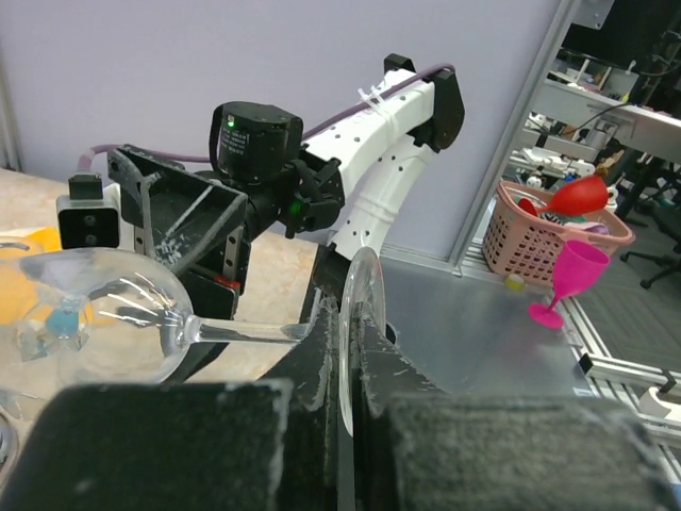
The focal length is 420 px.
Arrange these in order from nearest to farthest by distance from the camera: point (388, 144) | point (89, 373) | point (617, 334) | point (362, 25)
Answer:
1. point (89, 373)
2. point (388, 144)
3. point (362, 25)
4. point (617, 334)

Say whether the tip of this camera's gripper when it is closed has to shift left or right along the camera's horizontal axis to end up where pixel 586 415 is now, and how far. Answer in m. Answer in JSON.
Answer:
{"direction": "right", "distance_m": 0.018}

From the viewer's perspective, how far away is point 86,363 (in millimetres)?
168

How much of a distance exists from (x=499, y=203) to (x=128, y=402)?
1.009m

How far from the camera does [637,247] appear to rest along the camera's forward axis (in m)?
3.342

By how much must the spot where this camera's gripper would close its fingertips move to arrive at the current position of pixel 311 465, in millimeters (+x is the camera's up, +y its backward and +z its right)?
(-8, 95, -5)

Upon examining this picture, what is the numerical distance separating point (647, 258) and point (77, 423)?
391.5 centimetres

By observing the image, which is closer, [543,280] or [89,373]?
[89,373]

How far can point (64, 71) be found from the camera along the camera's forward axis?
2.692 feet

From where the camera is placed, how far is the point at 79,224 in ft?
1.034

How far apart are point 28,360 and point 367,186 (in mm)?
466

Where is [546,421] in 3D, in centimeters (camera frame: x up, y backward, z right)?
(-1.3, -3.2, 1.6)

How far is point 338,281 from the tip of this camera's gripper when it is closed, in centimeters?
45.1

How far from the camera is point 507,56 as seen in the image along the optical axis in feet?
2.440

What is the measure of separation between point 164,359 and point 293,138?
0.802ft

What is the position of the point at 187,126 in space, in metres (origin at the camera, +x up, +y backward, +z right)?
(0.271, -0.861, -0.329)

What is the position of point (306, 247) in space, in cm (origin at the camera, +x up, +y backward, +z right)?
(1.9, -89.0, -8.3)

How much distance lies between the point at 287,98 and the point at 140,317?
720 mm

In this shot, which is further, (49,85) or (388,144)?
(49,85)

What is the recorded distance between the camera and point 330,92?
2.629 feet

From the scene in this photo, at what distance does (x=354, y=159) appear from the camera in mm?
443

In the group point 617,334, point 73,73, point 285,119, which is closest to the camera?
point 285,119

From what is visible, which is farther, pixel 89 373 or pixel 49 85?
pixel 49 85

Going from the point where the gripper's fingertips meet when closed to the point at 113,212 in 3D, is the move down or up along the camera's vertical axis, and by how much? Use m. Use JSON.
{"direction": "up", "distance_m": 0.054}

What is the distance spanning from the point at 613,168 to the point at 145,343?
4.507ft

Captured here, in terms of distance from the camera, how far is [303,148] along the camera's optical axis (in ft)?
1.456

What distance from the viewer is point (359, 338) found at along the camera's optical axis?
0.344 ft
